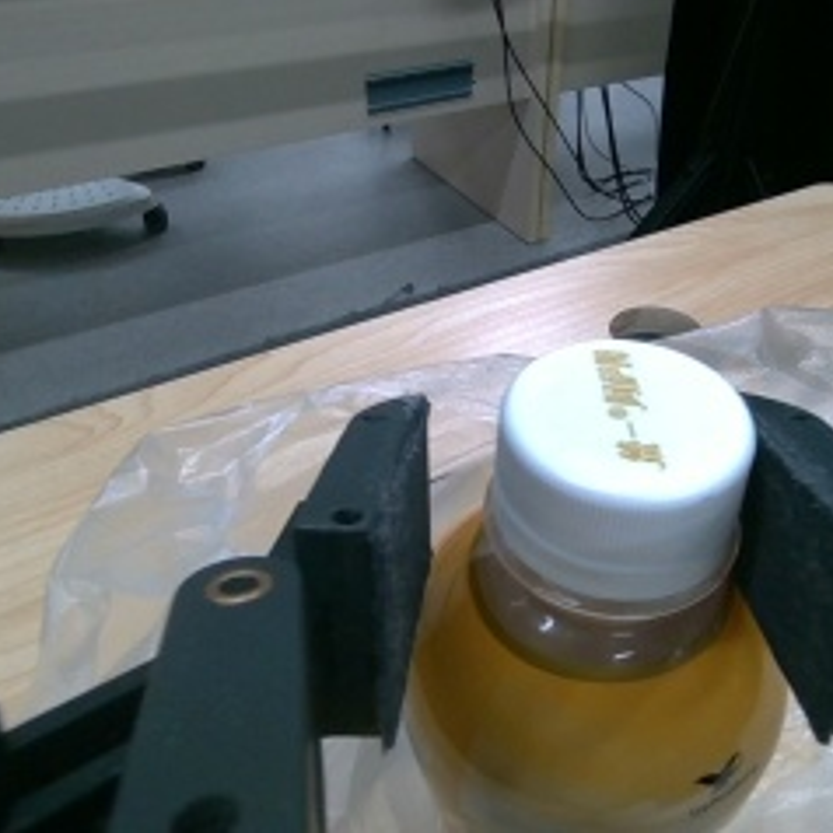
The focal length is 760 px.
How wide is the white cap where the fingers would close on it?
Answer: 2.5 cm.
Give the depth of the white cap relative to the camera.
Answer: 7.7 cm.
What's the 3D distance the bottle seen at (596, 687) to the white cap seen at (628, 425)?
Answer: 2.8 cm.
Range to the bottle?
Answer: 8.1 cm.
